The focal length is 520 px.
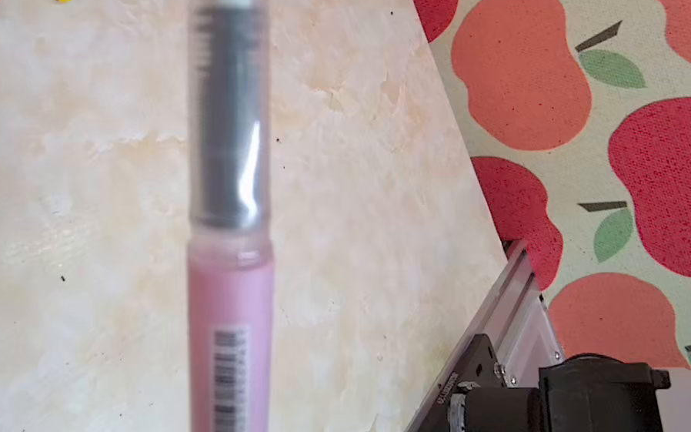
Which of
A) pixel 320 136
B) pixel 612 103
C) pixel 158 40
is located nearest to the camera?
pixel 158 40

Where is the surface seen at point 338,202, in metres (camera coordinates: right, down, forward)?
(-0.010, -0.011, 0.412)

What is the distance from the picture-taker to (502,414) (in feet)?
1.457

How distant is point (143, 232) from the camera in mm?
254

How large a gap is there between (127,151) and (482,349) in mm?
398

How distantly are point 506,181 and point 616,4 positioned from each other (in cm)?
21.6

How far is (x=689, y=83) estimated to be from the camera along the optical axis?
0.615 meters

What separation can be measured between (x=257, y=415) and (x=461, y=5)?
0.679m

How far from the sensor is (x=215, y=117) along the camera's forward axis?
58 mm

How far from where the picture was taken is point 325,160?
41.0cm

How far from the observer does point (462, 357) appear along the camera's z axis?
0.522 m

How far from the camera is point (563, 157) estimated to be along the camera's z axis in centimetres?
68.7

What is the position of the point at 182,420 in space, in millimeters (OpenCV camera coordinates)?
(-83, 95, 255)

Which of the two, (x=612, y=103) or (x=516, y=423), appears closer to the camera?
(x=516, y=423)

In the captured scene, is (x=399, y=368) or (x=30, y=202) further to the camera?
(x=399, y=368)

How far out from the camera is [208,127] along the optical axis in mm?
58

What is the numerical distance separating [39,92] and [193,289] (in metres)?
0.209

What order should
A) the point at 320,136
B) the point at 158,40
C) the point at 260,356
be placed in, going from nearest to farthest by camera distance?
the point at 260,356
the point at 158,40
the point at 320,136

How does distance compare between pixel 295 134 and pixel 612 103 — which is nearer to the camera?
pixel 295 134

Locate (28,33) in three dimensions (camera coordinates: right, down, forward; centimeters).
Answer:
(-15.3, -8.3, 21.8)

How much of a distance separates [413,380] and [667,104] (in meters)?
0.404

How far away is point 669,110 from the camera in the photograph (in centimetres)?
62.9

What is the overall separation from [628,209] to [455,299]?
261mm
